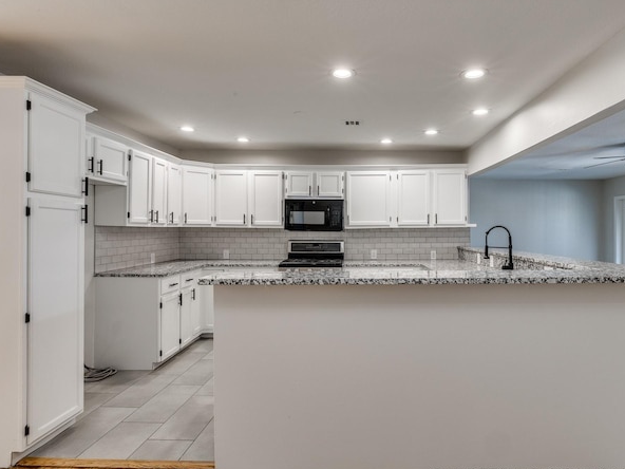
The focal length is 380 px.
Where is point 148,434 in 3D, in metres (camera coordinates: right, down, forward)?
(-1.12, 1.36, 2.53)

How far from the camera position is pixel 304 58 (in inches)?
97.8

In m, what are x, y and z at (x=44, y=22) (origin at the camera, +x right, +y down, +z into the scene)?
(-1.47, -1.16, 2.06)

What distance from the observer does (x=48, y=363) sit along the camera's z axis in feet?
7.61

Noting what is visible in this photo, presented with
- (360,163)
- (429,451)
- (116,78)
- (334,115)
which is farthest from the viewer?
(360,163)

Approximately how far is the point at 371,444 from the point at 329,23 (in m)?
2.30

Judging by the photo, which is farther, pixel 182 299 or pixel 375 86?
pixel 182 299

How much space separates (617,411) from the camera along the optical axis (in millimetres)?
2035

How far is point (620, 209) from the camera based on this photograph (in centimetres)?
650

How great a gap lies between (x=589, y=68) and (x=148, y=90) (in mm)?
3176

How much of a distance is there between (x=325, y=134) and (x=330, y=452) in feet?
11.2

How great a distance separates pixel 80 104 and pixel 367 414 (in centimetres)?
266

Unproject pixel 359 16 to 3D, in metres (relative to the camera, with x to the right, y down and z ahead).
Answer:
(0.25, -1.15, 1.99)

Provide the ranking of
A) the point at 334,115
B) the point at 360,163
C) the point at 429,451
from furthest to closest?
the point at 360,163 > the point at 334,115 > the point at 429,451

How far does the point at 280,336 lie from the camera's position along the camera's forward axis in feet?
6.73

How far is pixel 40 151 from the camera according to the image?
2.24m

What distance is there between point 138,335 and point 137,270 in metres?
0.67

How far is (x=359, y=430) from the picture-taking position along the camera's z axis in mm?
2038

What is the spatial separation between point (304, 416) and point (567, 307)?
1547 mm

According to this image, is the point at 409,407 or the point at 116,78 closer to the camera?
the point at 409,407

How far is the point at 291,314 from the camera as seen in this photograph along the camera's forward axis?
206 cm

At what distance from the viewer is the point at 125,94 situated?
318 centimetres

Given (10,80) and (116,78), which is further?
(116,78)
